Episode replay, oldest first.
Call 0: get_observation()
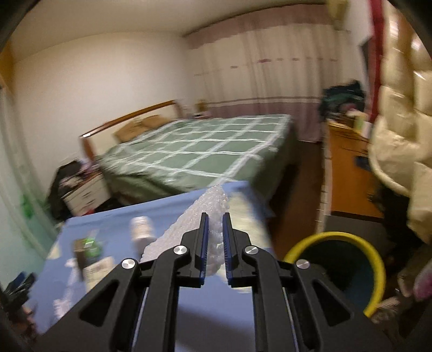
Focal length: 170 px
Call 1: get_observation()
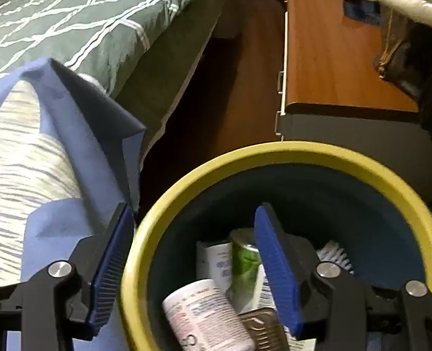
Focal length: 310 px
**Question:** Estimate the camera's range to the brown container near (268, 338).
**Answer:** roughly 21 centimeters

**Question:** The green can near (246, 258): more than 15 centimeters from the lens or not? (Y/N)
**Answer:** Y

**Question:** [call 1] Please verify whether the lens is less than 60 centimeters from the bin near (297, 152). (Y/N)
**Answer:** Y

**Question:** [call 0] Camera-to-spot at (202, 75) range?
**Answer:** roughly 300 centimeters

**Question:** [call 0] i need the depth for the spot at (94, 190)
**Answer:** roughly 166 centimeters

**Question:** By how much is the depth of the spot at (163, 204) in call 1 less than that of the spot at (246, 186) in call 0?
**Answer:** 18 centimeters

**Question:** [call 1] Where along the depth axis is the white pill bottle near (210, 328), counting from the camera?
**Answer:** roughly 20 centimeters

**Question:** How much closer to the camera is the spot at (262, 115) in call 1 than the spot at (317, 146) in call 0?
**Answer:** 89 centimeters

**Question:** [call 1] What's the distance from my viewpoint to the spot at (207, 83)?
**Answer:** roughly 165 centimeters

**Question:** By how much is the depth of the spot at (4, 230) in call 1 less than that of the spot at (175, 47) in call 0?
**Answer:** 245 centimeters

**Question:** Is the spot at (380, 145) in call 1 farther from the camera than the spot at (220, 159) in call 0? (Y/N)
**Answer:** N

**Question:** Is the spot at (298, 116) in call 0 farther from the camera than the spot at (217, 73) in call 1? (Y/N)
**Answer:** Y

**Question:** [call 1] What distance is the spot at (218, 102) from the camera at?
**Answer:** roughly 152 centimeters

